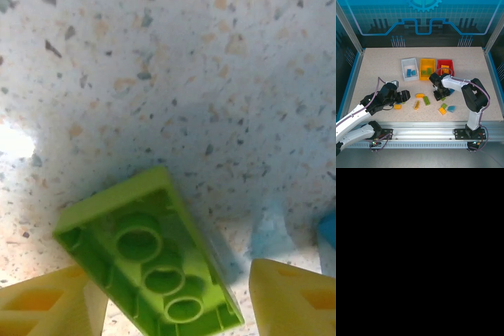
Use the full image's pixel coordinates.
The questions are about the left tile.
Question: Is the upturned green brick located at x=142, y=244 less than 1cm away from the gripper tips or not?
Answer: Nope.

